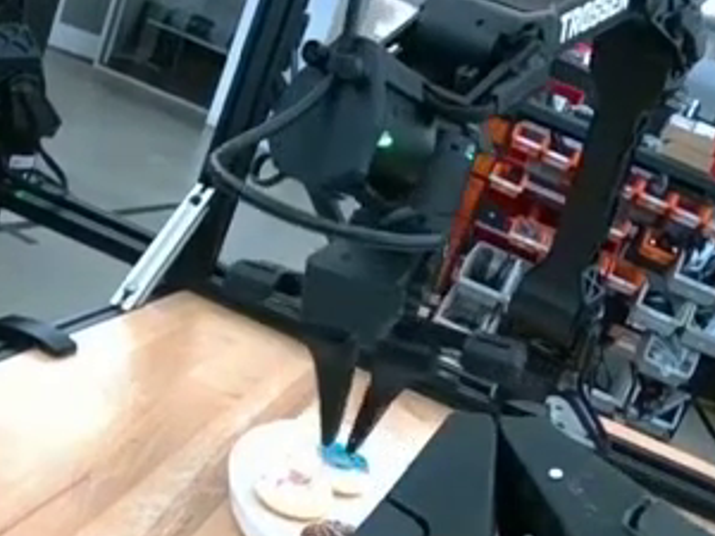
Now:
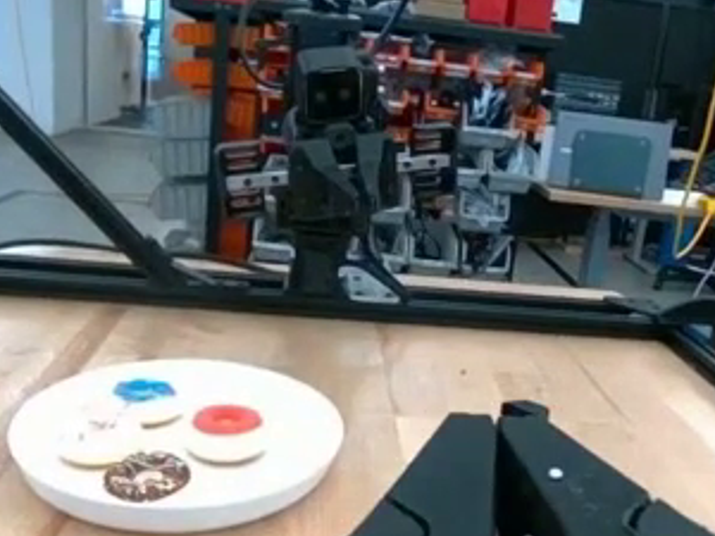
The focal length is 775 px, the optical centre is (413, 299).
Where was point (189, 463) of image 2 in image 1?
out of view
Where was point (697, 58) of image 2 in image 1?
out of view
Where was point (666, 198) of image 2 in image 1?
out of view
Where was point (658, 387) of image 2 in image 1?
out of view
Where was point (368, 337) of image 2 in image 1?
hidden
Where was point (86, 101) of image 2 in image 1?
hidden
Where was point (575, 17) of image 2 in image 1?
out of view
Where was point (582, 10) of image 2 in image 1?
out of view
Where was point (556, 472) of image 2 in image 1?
on the gripper
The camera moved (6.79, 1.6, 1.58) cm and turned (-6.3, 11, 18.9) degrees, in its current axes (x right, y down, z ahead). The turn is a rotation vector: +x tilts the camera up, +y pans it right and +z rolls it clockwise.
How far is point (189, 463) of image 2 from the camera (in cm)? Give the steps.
Match in image 1: out of view, so can't triangulate
Depth by eye ≈ 43.9 cm
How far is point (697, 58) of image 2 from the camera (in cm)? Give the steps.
Match in image 1: out of view, so can't triangulate
Depth by eye ≈ 392.8 cm
